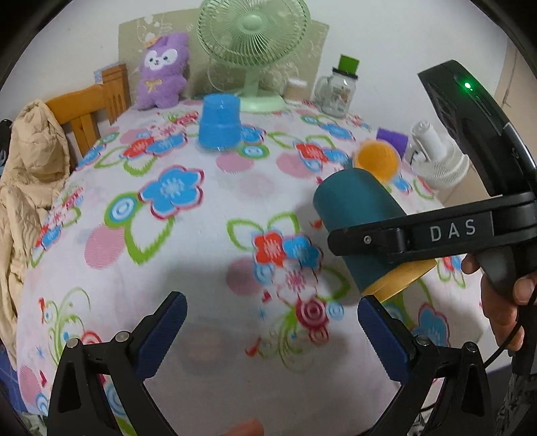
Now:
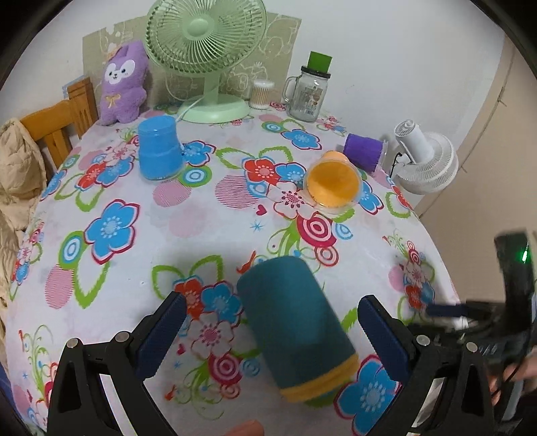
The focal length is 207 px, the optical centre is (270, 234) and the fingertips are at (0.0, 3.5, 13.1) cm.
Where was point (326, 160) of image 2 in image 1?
[369, 144]
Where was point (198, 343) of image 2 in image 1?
[284, 289]
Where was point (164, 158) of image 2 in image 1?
[227, 131]
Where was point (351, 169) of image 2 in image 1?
[392, 151]
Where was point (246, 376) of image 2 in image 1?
[333, 320]
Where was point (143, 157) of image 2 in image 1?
[206, 127]
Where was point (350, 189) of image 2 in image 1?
[388, 171]
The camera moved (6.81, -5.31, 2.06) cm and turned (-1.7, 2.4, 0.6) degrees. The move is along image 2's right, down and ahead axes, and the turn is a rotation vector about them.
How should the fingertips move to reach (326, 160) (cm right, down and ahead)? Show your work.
Same point in image 1: (369, 144)
Lens distortion: too large to triangulate
Depth ≈ 23.7 cm
Right of the camera ≈ 6.9 cm
Down from the camera ≈ -9.1 cm
Offset = (right, down, depth) − fingertips = (6.9, -9.1, 23.7) − (0.0, 3.5, 13.1) = (6.9, -12.6, 10.6) cm
Would the fingertips close on that exact spot? no
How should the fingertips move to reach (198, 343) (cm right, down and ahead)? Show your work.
Same point in image 1: (284, 289)
Lens distortion: too large to triangulate
Depth ≈ 15.4 cm
Right of the camera ≈ -6.3 cm
Down from the camera ≈ 9.6 cm
Offset = (right, down, depth) − fingertips = (-6.3, 9.6, 15.4) − (0.0, 3.5, 13.1) = (-6.3, 6.1, 2.3) cm
Would the fingertips close on that exact spot? no
